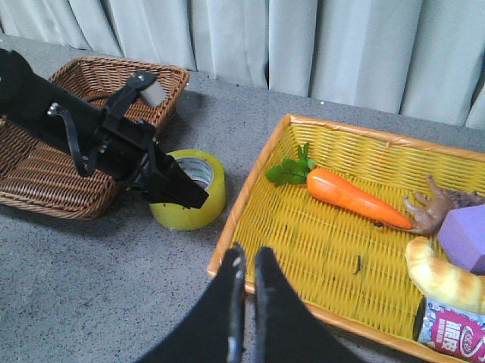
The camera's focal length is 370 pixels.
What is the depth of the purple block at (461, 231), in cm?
41.5
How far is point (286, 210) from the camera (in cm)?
50.4
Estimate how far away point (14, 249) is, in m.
0.485
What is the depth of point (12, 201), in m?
0.460
